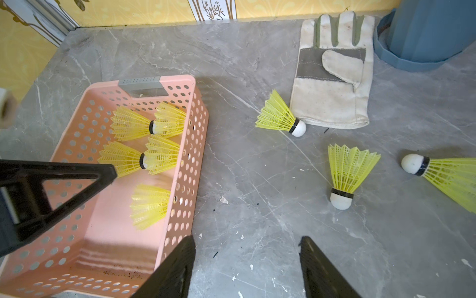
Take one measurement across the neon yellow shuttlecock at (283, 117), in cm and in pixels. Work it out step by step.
True span ≈ 7.7 cm
Opposite edges: (263, 107), (305, 128)
Span in pixels = √((305 - 263)² + (128 - 107)²) = 47 px
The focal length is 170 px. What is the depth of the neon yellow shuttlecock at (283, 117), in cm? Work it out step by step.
Distance from the camera = focal length × true span / span in pixels = 170 × 7.7 / 47 = 27.9 cm
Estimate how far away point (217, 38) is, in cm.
41.7
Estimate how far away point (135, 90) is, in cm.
29.1
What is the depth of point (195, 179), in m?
0.27
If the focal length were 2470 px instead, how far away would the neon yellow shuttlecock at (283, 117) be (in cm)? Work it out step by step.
Distance from the camera = focal length × true span / span in pixels = 2470 × 7.7 / 47 = 404.7 cm
